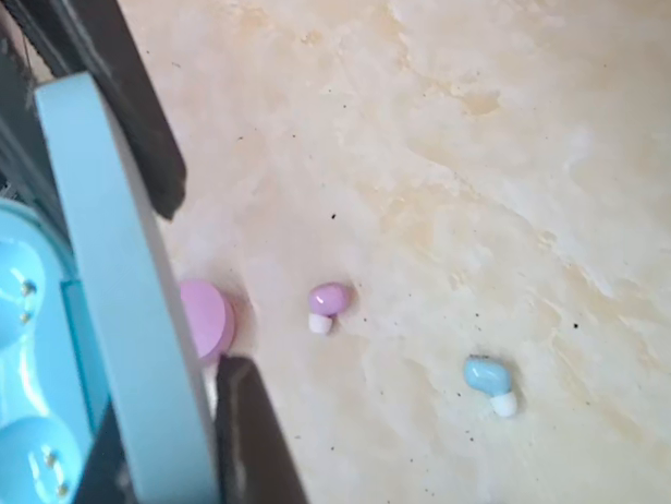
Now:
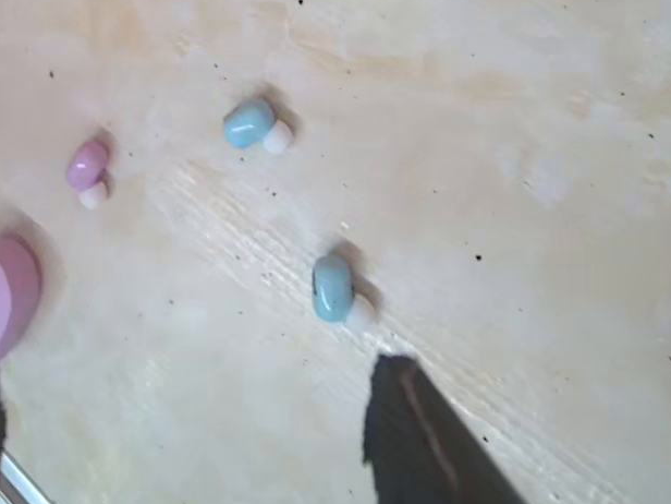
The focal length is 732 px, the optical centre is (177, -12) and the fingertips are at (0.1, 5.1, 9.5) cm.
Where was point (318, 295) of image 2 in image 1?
out of view
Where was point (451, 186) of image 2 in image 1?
out of view
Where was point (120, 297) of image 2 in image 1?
[290, 409]
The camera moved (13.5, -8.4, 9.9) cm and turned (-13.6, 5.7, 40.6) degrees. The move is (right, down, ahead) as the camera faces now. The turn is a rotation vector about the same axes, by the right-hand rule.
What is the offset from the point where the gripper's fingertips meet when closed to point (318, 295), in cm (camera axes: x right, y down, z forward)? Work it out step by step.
Same point in image 1: out of view, so can't triangulate
Depth by eye ≈ 26.6 cm
Right of the camera ≈ 5.1 cm
Down from the camera ≈ 10.4 cm
Offset = (right, down, depth) - fingertips = (5.1, 10.4, 26.6) - (0.1, 5.1, 9.5) = (5.0, 5.3, 17.1) cm
Is that point where the fingertips would close? no
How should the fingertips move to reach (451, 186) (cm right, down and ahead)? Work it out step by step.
Same point in image 1: out of view, so can't triangulate
Depth by eye ≈ 25.8 cm
Right of the camera ≈ 9.7 cm
Down from the camera ≈ 6.5 cm
Offset = (right, down, depth) - fingertips = (9.7, 6.5, 25.8) - (0.1, 5.1, 9.5) = (9.6, 1.4, 16.3) cm
Is that point where the fingertips would close? no
